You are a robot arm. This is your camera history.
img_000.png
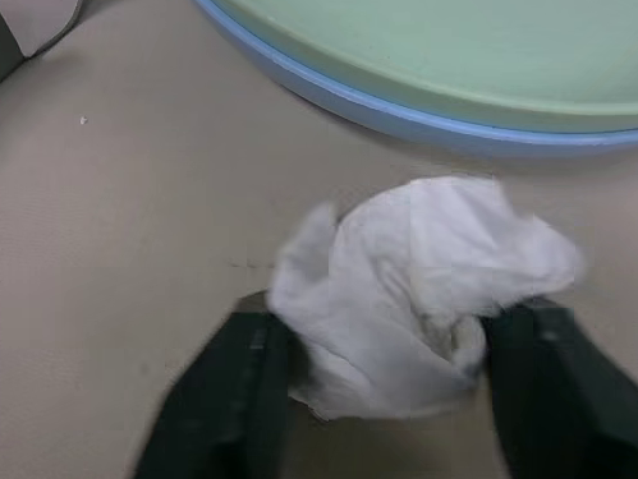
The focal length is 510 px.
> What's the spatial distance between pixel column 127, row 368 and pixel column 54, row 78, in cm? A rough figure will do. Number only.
8
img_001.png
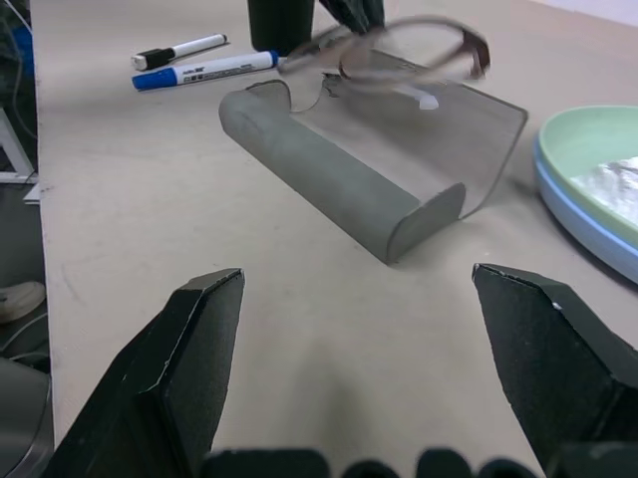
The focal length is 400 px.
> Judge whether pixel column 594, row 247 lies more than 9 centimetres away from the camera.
Yes
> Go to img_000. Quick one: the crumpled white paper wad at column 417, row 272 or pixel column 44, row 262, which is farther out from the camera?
pixel column 44, row 262
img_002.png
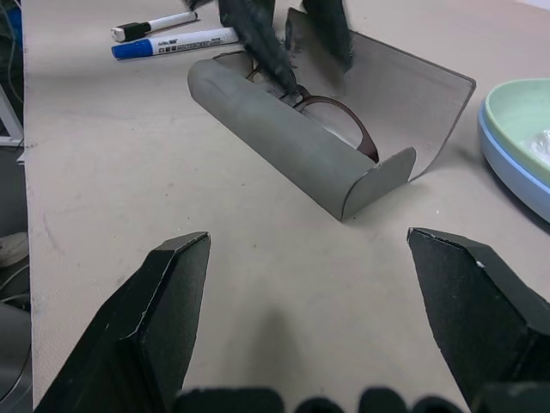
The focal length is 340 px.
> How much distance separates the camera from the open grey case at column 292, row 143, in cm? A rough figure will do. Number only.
18
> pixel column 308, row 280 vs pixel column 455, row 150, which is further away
pixel column 455, row 150
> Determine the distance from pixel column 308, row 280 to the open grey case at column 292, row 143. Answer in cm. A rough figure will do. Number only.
7
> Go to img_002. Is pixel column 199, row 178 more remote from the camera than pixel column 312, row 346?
Yes
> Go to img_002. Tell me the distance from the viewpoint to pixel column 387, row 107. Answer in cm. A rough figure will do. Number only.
22
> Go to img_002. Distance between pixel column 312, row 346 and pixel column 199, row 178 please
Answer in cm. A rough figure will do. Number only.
11
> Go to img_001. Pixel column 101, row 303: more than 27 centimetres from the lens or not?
No
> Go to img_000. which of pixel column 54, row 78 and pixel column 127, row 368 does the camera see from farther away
pixel column 54, row 78
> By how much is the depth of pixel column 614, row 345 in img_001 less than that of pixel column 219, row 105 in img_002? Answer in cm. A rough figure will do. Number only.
15
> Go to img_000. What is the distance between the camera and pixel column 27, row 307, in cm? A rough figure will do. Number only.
11
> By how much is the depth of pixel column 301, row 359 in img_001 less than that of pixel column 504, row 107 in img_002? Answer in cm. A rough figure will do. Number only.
9
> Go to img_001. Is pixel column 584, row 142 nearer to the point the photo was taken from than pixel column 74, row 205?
No
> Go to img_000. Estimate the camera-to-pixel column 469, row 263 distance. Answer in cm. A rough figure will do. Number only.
8
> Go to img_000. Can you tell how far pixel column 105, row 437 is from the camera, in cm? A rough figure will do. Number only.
10
